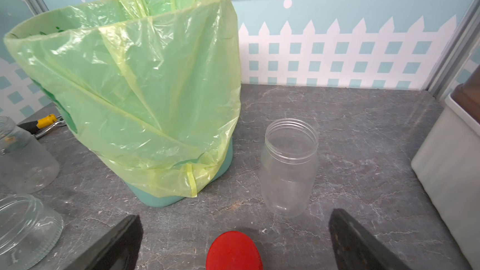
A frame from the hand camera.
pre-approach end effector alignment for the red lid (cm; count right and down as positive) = [0, 15]
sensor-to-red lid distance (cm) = 22
